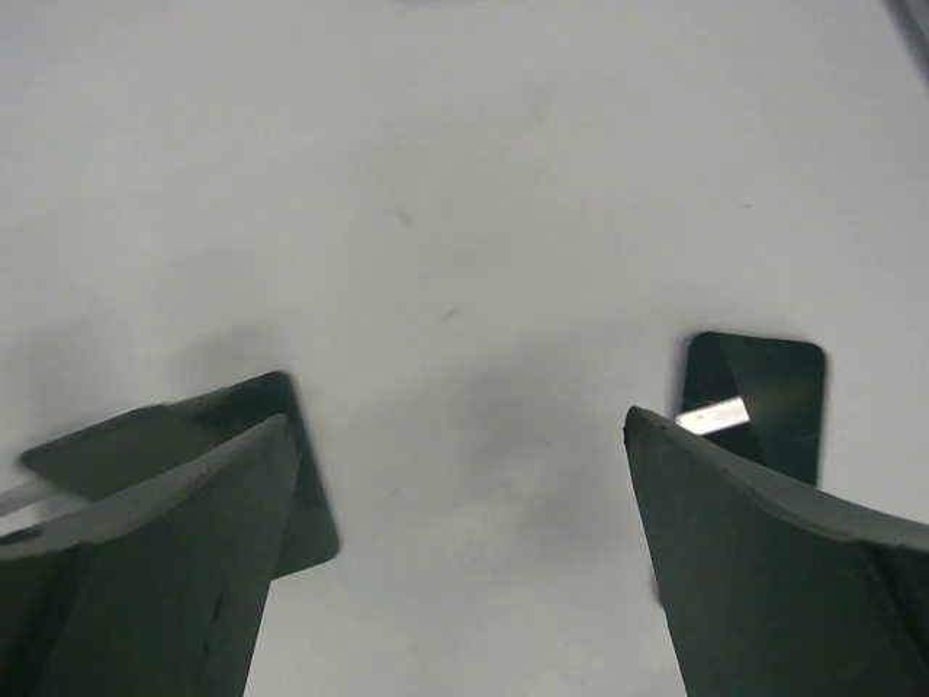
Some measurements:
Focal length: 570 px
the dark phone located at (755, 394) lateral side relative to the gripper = right
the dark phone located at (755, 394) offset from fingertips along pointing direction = 8.8 centimeters
